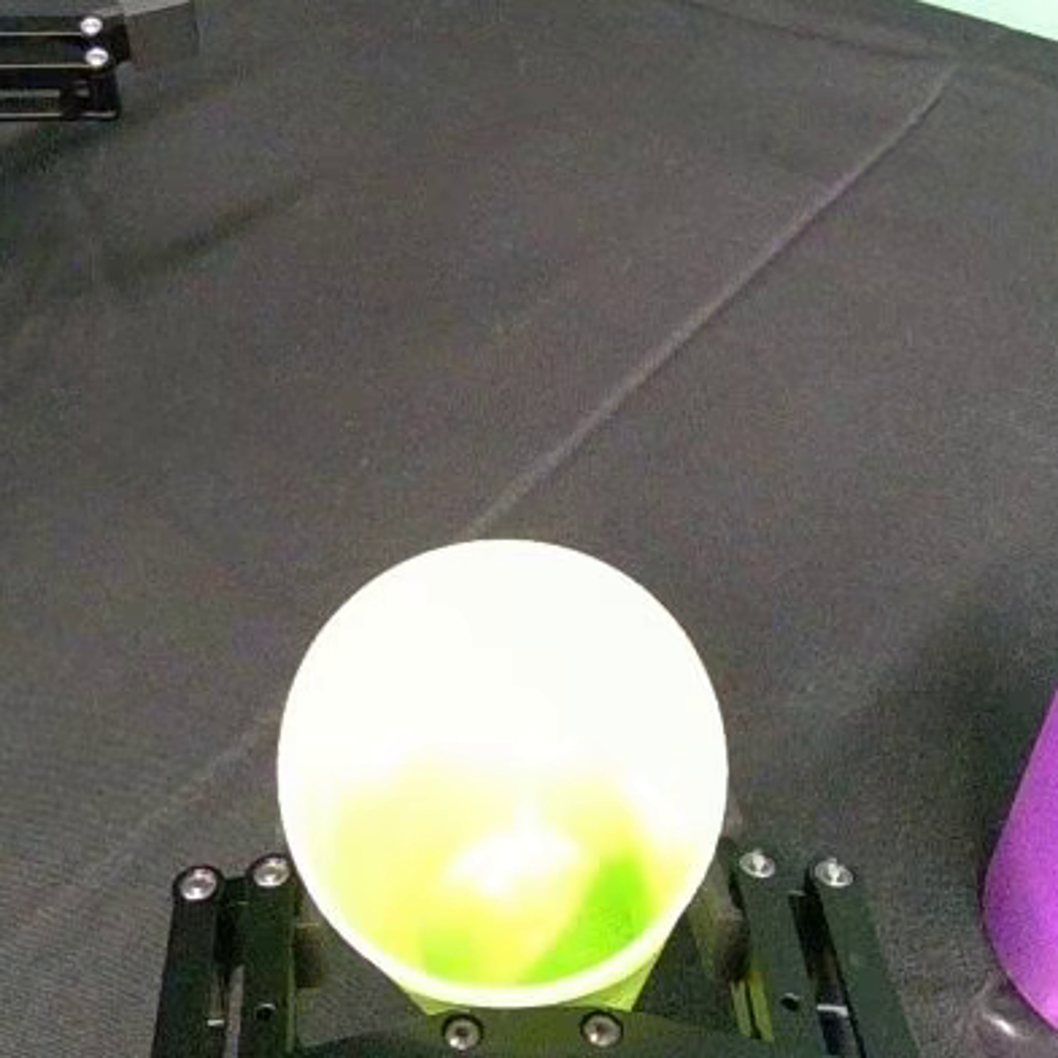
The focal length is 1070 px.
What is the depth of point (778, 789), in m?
0.22
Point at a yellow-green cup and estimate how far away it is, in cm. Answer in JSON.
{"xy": [500, 757], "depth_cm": 17.9}
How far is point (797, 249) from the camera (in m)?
0.33
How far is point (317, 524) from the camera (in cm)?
27.8
